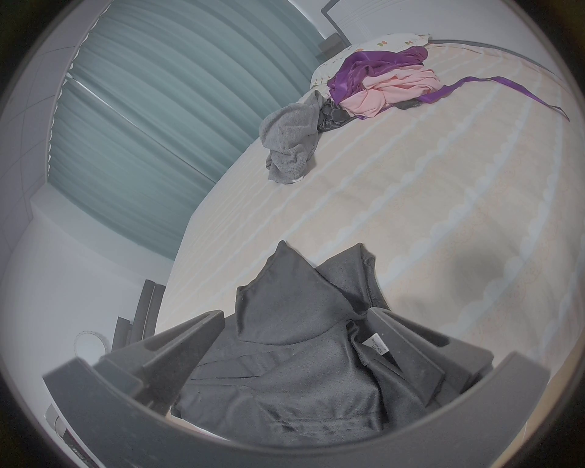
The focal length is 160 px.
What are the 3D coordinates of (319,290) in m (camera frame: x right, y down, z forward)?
(0.031, 0.063, 0.172)

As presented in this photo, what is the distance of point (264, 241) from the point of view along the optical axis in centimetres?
31.0

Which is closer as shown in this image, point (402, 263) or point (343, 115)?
point (402, 263)

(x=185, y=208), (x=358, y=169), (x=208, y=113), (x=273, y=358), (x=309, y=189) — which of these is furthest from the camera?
(x=185, y=208)

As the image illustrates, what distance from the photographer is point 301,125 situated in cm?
34.7

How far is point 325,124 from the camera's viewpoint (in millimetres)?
364

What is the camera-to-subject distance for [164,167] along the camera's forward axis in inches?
50.59

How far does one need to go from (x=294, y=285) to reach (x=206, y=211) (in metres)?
0.930

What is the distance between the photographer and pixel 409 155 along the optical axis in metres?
0.180

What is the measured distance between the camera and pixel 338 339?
128 mm

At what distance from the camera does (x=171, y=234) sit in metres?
1.890

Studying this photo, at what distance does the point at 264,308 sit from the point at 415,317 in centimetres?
18.8

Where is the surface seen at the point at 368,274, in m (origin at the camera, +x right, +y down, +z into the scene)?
(0.079, 0.041, 0.151)

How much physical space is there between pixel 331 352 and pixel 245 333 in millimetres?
143

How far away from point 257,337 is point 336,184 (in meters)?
0.265

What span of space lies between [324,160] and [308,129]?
0.376 ft

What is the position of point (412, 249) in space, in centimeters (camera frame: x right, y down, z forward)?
(12.0, 1.5, 13.5)

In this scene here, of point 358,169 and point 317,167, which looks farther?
point 317,167

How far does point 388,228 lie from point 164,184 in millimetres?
2033

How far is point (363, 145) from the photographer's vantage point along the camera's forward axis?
25.5 centimetres

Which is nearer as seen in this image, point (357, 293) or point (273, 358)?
point (357, 293)

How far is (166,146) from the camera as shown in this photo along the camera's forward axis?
1.150 m

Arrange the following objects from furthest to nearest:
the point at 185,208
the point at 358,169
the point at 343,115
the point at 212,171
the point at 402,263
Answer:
the point at 185,208 > the point at 212,171 > the point at 343,115 > the point at 358,169 > the point at 402,263
